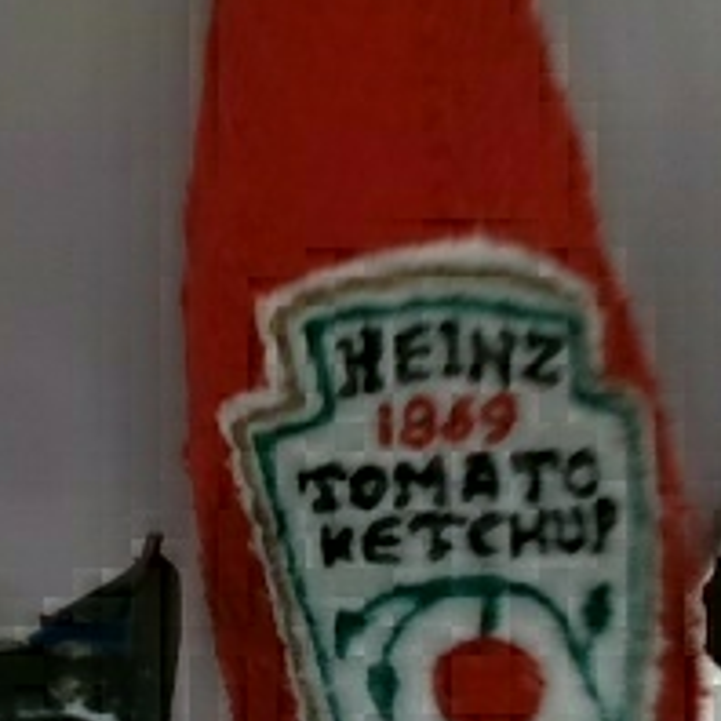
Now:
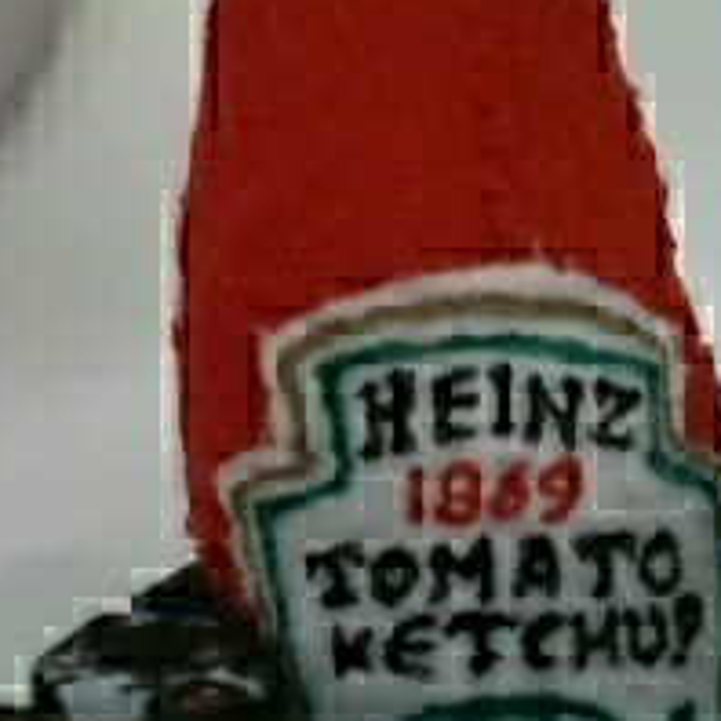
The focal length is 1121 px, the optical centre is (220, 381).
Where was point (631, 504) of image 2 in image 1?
moved
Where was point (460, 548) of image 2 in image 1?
moved
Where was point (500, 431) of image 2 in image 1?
moved
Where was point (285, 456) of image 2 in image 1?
moved
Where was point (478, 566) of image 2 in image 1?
moved
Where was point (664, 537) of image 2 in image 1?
moved
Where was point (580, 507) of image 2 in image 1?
moved
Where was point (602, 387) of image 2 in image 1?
moved
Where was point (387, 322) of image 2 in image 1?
moved
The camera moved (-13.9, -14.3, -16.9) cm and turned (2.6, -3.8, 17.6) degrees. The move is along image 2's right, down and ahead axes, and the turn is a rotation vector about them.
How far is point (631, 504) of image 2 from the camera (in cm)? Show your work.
Same point in image 1: it moved, so can't triangulate
Depth by eye ≈ 13.0 cm
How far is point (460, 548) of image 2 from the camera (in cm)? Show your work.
Same point in image 1: it moved, so can't triangulate
Depth by eye ≈ 12.9 cm
